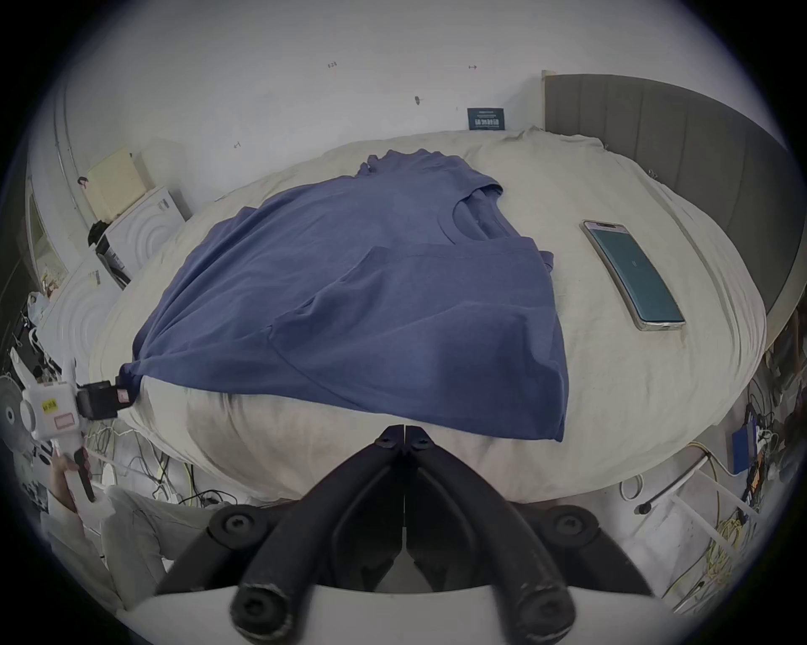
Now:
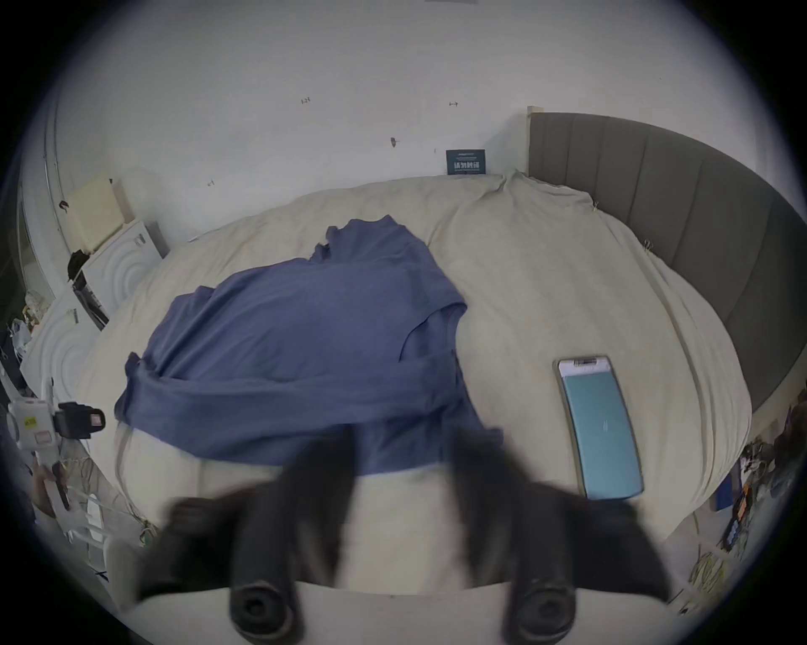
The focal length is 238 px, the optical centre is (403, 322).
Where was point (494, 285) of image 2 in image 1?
[522, 181]
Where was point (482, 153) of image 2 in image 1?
[501, 111]
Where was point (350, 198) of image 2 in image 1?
[381, 145]
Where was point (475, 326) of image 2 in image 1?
[511, 201]
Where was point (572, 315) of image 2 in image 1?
[589, 202]
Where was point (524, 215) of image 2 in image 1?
[543, 150]
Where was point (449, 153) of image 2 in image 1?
[470, 110]
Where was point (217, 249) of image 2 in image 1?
[251, 193]
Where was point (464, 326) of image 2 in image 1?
[502, 200]
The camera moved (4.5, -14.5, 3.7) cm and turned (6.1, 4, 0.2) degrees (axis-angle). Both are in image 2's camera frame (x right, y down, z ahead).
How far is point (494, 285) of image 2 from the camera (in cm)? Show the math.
In image 1: (522, 181)
Lens distortion: too large to triangulate
Estimated depth ≈ 31.6 cm
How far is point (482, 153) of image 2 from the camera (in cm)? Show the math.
In image 1: (501, 111)
Lens distortion: too large to triangulate
Estimated depth ≈ 84.6 cm
